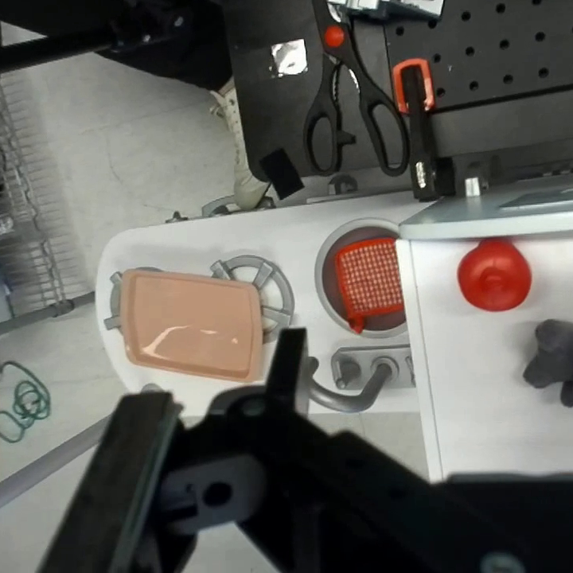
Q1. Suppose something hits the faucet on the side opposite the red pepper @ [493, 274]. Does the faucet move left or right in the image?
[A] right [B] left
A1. [A]

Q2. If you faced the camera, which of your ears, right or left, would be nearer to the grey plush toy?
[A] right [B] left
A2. [B]

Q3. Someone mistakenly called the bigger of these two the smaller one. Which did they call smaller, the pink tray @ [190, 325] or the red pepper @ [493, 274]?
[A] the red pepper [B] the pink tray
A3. [B]

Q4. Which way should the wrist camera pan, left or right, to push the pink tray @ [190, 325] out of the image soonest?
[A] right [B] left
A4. [A]

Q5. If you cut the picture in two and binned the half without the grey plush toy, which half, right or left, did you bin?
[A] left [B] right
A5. [A]

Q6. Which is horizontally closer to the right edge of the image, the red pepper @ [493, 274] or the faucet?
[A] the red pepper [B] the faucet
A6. [A]

